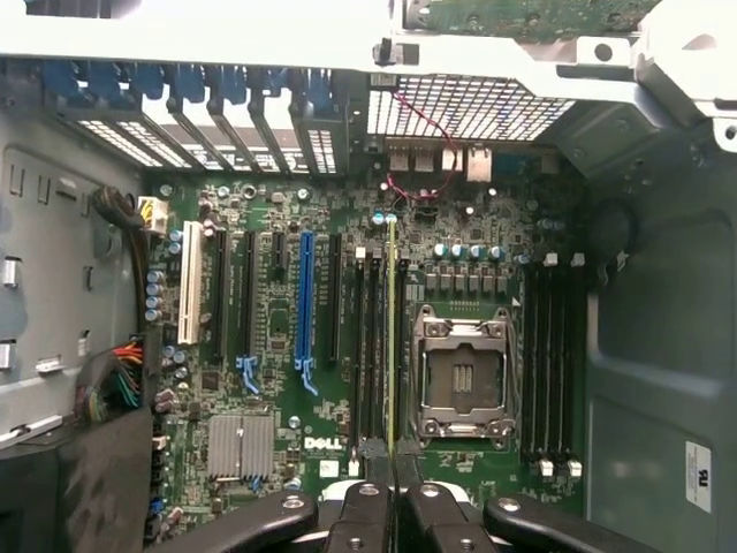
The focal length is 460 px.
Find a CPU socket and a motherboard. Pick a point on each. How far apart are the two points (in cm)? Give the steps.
CPU socket: at (462, 379), depth ≈ 33.2 cm
Motherboard: at (336, 316), depth ≈ 33.0 cm
Offset across the image ≈ 10.3 cm
Depth offset = 33.2 - 33.0 = 0.2 cm
Distance = √(offset across the image² + depth offset²) = √(10.3² + 0.2²) = 10.3 cm
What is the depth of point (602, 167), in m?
0.27
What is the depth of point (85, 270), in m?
0.27
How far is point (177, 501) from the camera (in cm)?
32.5
